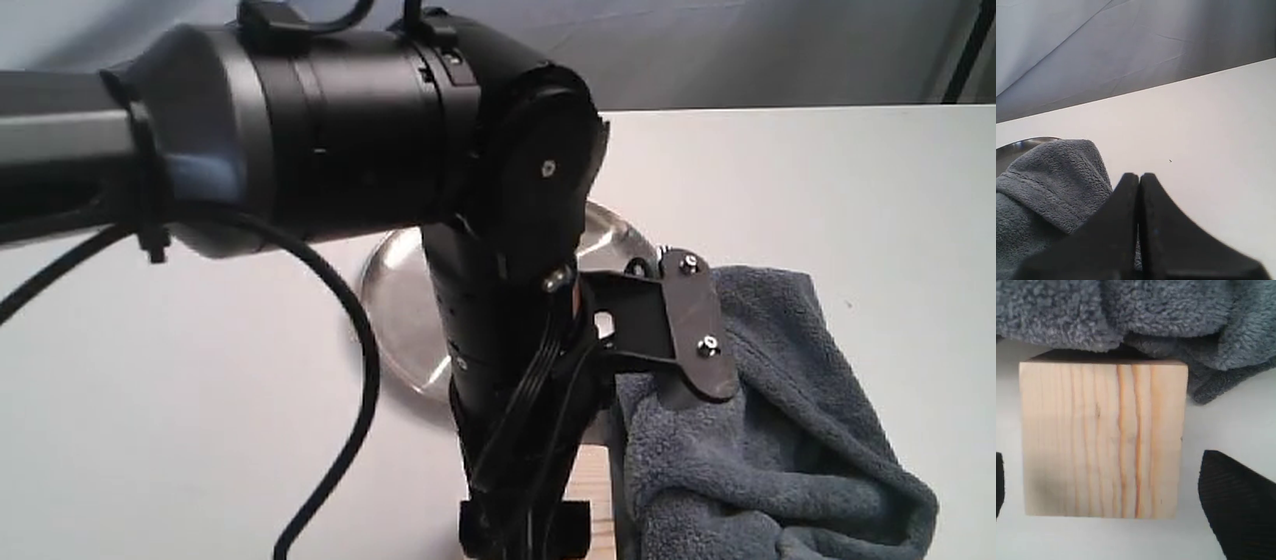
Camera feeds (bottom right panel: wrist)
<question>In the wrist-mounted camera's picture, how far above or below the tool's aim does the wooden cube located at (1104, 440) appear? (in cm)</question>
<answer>up by 0.8 cm</answer>
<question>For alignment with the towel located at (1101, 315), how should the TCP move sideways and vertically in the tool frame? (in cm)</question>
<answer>left by 0.1 cm, up by 6.6 cm</answer>
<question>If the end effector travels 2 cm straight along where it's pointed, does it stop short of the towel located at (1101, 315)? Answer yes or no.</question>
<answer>no</answer>
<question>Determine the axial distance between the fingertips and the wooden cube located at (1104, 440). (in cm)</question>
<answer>2.3 cm</answer>
